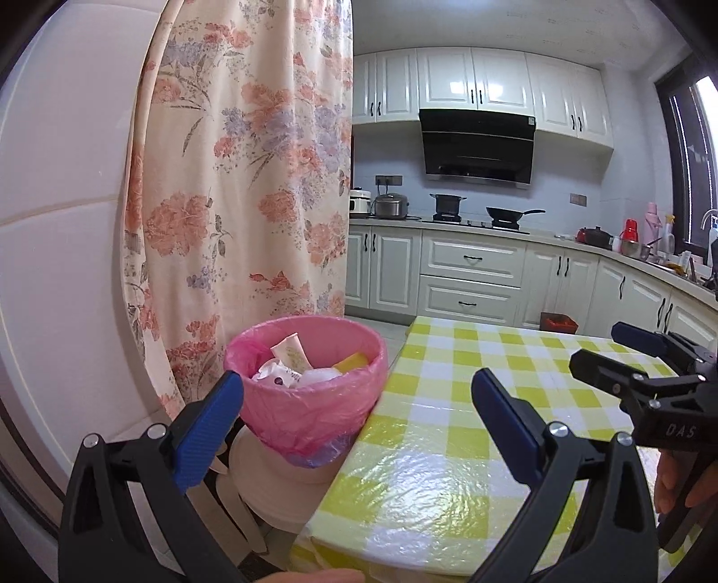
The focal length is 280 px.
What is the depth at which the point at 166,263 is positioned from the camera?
0.327 metres

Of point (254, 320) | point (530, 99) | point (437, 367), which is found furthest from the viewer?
point (530, 99)

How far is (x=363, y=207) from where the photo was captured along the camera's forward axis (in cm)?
219.3

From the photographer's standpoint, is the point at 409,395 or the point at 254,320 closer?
the point at 409,395

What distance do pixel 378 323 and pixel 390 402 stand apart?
5.932 feet

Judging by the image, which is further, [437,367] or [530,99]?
[530,99]

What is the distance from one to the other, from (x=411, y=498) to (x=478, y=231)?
1767 mm

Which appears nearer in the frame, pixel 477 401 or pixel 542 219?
pixel 477 401

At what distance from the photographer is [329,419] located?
312 mm

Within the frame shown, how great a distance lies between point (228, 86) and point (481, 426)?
69.5 centimetres

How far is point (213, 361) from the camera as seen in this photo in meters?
0.411

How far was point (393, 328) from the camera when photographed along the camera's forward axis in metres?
2.102

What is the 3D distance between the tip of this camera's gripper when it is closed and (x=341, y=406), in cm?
21.2

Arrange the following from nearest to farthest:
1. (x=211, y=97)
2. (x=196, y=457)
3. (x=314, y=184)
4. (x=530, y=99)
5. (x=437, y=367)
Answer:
(x=196, y=457) → (x=211, y=97) → (x=437, y=367) → (x=314, y=184) → (x=530, y=99)

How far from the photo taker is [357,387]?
328 mm

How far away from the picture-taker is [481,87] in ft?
5.006

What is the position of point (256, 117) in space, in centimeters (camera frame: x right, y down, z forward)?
(-19.9, -35.1, 43.7)

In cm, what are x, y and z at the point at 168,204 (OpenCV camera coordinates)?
(-26.7, -12.9, 31.1)

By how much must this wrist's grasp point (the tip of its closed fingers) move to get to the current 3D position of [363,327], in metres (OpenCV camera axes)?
(0.010, 0.020, 0.340)

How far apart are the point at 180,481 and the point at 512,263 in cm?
196.9

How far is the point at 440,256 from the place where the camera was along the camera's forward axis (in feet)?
6.129

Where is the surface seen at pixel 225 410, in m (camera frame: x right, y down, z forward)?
(-0.052, 0.045, 0.093)

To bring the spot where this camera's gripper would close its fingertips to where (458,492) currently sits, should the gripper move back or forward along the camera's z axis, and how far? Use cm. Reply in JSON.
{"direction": "forward", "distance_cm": 10.1}

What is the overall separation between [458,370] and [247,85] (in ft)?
2.241

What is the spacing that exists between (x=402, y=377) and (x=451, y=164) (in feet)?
6.904

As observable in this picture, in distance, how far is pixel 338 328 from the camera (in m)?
0.503

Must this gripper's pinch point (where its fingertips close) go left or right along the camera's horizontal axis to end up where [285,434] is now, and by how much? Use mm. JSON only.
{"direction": "left", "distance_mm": 89}
